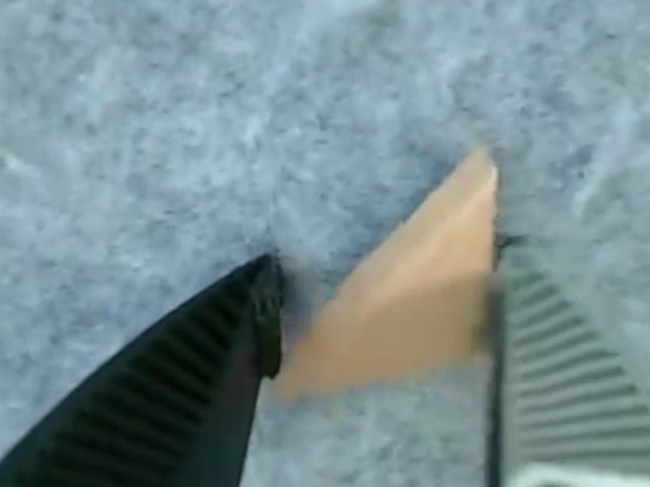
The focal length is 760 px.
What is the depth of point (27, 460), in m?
0.083
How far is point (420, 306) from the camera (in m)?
0.113
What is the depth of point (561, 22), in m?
0.102
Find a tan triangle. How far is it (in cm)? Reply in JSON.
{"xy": [402, 291], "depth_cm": 11.1}
